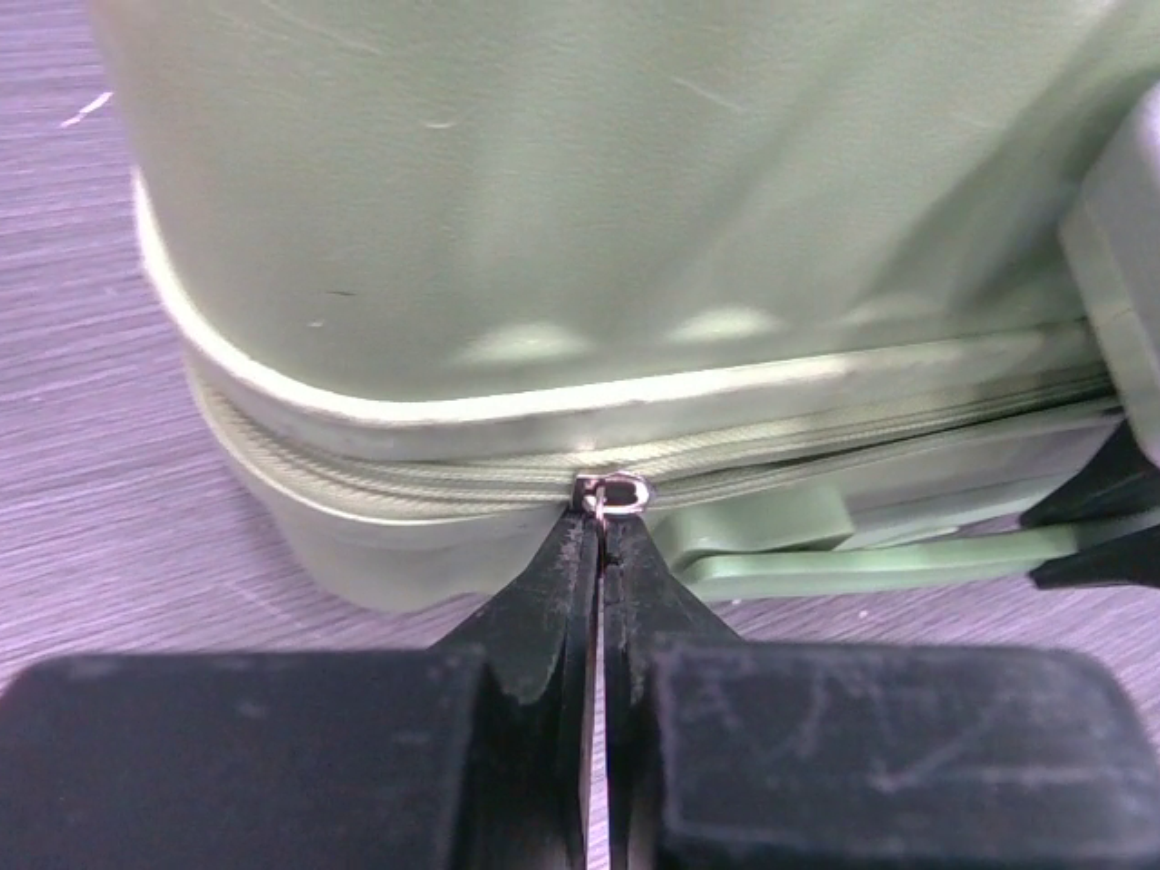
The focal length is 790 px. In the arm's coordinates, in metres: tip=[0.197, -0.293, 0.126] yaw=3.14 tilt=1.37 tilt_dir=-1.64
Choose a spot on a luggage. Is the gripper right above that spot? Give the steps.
Luggage: at (560, 240)
Spot straight below the gripper: (597, 533)
Error right in the picture ~ -0.023 m
Error up in the picture ~ 0.012 m
Picture right, in the arm's axes = (cos(yaw), sin(yaw)) = (cos(3.14), sin(3.14)) = (-1.000, 0.002)
Picture up, in the arm's axes = (-sin(yaw), cos(yaw)) = (-0.002, -1.000)
Move = error right * picture right + error up * picture up = -0.023 * (-1.000, 0.002) + 0.012 * (-0.002, -1.000) = (0.023, -0.012) m
New position = tip + move = (0.197, -0.293) + (0.023, -0.012) = (0.220, -0.305) m
Distance to move = sqrt(0.023**2 + (-0.012)**2) = 0.026 m
Lined up (within 0.02 m)? 0.026 >= 0.02, so no
